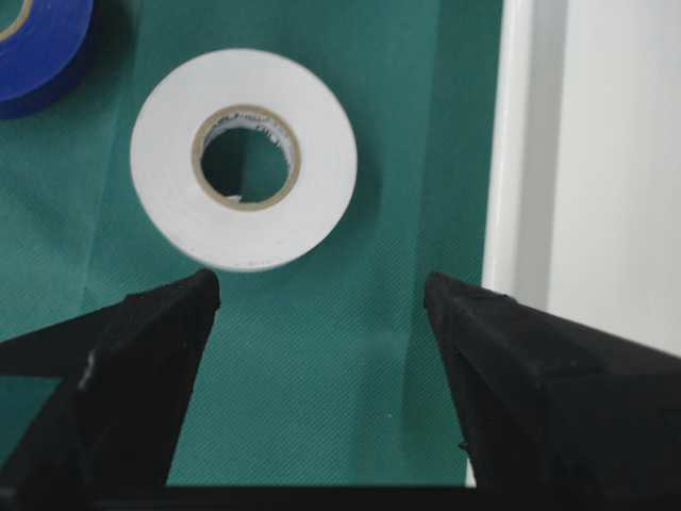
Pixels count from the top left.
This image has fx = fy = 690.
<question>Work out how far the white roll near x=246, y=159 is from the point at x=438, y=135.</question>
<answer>~74 mm</answer>
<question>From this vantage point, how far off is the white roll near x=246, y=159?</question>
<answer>~251 mm</answer>
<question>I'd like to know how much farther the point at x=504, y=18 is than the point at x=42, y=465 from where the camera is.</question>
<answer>~152 mm</answer>
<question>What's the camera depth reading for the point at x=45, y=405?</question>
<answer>~81 mm</answer>
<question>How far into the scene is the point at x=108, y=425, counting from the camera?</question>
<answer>~96 mm</answer>
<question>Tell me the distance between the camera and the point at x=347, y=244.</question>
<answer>~254 mm</answer>
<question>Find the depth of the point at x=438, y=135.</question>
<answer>~264 mm</answer>
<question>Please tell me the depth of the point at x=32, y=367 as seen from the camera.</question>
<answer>~91 mm</answer>
